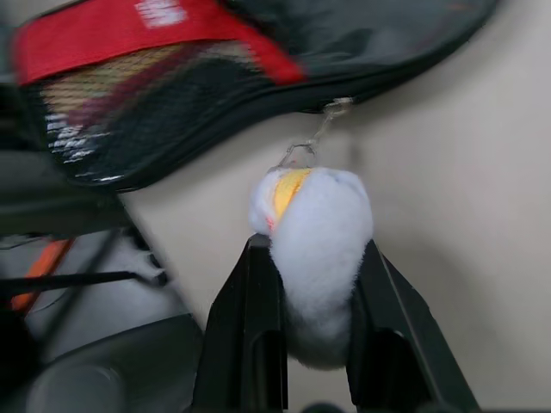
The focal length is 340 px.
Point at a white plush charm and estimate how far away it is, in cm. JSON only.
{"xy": [312, 211], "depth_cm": 6.7}
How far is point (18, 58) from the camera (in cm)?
17.4
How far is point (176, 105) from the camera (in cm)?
16.4
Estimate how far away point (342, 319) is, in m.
0.066
